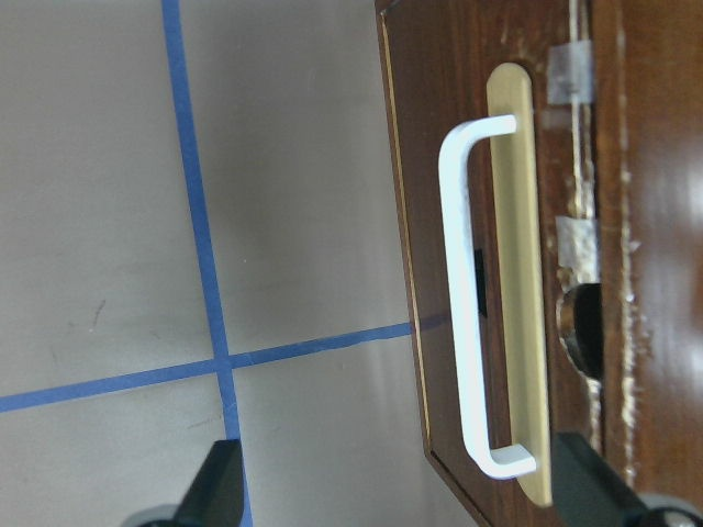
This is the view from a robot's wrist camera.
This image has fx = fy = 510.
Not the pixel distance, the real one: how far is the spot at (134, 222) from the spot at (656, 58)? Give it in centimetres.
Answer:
Just about 28.8 centimetres.
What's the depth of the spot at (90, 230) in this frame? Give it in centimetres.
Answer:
31.6 centimetres.
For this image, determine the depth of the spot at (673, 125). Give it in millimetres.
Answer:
Close to 169 millimetres.
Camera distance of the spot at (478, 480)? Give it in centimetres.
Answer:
Its depth is about 32.8 centimetres.
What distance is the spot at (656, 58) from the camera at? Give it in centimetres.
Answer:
Depth: 16.3 centimetres.
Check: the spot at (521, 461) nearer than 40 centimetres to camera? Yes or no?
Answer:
Yes.
